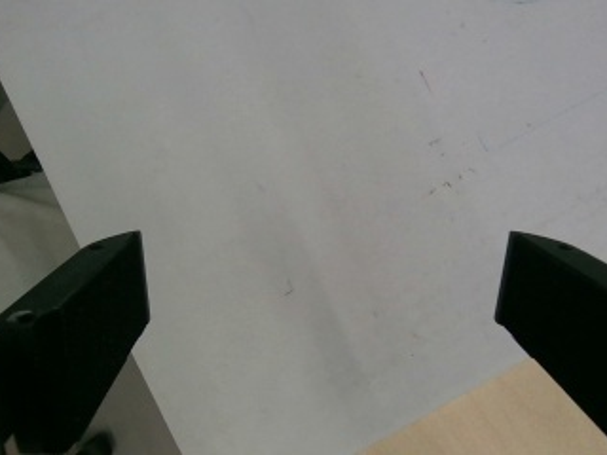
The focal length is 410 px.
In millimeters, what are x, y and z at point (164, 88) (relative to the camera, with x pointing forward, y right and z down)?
(251, -87, -87)

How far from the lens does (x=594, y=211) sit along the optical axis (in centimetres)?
26.7

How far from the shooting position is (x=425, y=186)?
0.852ft

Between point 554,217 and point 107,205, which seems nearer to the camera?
point 107,205

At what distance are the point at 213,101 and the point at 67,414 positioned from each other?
0.714 feet

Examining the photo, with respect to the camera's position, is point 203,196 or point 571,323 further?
point 203,196

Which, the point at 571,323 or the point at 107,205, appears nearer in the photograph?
the point at 571,323

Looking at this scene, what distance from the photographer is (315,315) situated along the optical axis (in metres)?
0.249

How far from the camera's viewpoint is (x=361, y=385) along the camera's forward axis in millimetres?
247

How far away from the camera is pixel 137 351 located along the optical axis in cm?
23.9

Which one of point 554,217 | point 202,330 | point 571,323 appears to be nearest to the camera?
point 571,323

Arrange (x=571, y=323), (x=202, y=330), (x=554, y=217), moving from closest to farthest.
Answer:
1. (x=571, y=323)
2. (x=202, y=330)
3. (x=554, y=217)

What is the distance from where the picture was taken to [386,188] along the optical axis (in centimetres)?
25.8

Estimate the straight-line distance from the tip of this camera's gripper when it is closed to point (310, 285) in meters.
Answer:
0.140

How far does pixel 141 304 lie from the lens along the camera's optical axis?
0.302 feet

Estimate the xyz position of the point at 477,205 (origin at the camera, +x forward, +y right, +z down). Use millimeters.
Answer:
(261, 107, -14)

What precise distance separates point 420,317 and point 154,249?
166mm

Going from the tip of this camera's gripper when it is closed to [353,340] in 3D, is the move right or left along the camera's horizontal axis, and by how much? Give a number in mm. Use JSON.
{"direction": "right", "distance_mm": 26}

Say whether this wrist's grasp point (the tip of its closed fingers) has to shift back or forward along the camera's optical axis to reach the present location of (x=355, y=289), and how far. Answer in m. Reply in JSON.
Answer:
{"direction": "forward", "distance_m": 0.139}

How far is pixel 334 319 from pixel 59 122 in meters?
0.207

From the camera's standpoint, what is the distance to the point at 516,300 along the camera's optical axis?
0.095m

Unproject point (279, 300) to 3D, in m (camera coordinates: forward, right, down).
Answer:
(0.248, -0.015, 0.044)

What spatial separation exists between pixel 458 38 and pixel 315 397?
0.242m

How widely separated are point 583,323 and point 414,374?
18.7cm

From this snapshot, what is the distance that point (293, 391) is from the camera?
24.4cm

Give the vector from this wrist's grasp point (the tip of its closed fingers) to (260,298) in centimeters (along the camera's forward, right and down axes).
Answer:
(13.4, -2.9, 3.6)

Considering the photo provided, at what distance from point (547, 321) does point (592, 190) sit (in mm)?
229
